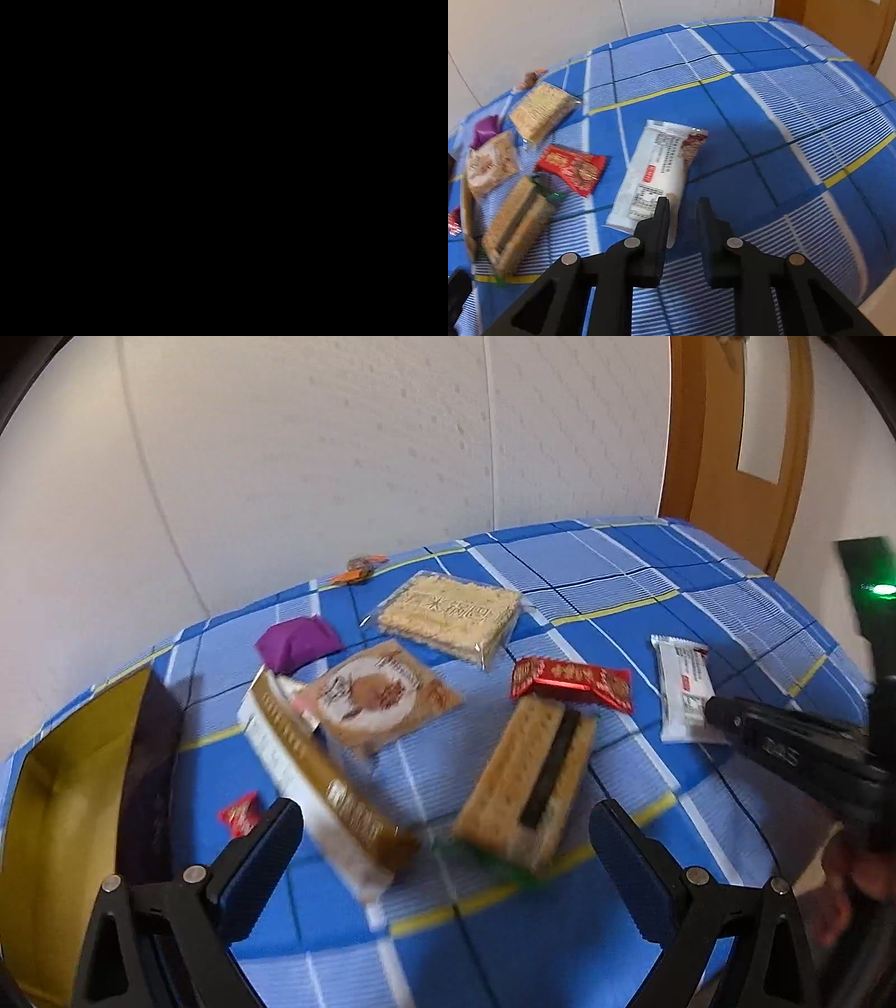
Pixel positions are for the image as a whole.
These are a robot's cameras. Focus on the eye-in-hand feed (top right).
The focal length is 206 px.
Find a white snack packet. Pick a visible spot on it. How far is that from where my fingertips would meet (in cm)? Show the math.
Where the fingertips would meet: pixel (684, 203), depth ~ 12.9 cm
White snack packet: pixel (660, 169), depth ~ 14.4 cm
Forward = object depth - fingertip depth = 14.4 - 12.9 = 1.5 cm
Right of the fingertips ~ -1.7 cm
Down from the fingertips ~ -2.1 cm
Total distance = sqrt(forward**2 + right**2 + down**2) = sqrt(1.5**2 + (-1.7)**2 + (-2.1)**2) = 3.1 cm
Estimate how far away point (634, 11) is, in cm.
32.6
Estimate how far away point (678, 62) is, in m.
0.250
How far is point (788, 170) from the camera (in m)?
0.147
